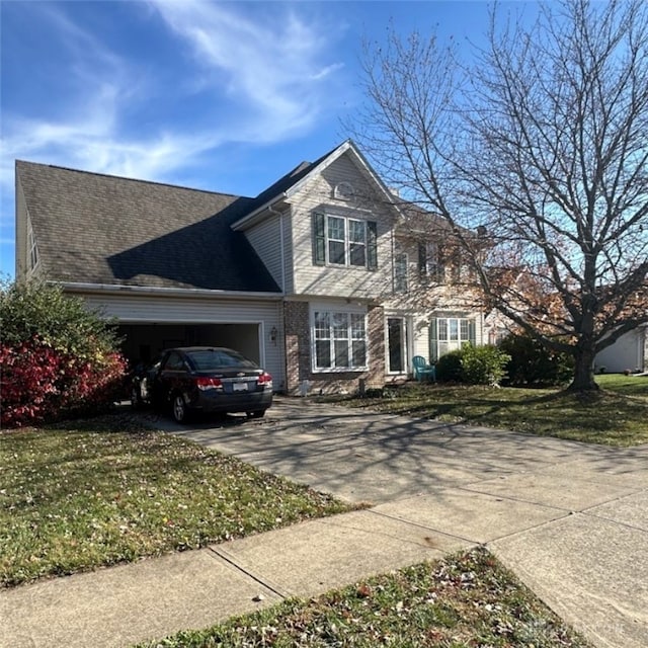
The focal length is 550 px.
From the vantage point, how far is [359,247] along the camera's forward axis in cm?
1897

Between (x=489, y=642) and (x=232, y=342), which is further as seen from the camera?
(x=232, y=342)

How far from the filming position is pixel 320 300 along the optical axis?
18.4m

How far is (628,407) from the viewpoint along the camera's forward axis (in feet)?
45.0

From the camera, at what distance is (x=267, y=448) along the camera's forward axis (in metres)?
8.89

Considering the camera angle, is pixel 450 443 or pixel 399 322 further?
pixel 399 322

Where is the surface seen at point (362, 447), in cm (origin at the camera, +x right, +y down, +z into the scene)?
(64, 201, 902)

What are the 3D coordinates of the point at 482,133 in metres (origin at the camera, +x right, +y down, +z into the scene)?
(4.23, -5.09, 14.70)

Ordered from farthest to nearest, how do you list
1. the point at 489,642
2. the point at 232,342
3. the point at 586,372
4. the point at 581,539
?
the point at 232,342 → the point at 586,372 → the point at 581,539 → the point at 489,642

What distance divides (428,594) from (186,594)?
160 cm

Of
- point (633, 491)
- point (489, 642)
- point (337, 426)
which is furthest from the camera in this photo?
point (337, 426)

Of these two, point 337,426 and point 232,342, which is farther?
point 232,342

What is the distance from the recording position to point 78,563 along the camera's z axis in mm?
4129

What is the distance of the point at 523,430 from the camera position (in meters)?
10.7

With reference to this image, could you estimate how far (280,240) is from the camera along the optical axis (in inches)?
698

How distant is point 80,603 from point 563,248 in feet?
51.7

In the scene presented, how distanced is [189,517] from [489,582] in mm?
2758

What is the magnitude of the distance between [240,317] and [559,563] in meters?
13.9

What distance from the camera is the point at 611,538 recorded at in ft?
15.4

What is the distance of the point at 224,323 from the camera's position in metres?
17.0

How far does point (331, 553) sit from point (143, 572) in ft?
4.67

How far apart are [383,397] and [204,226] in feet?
28.5

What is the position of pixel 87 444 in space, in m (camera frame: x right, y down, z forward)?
(-3.80, 1.94, 8.86)
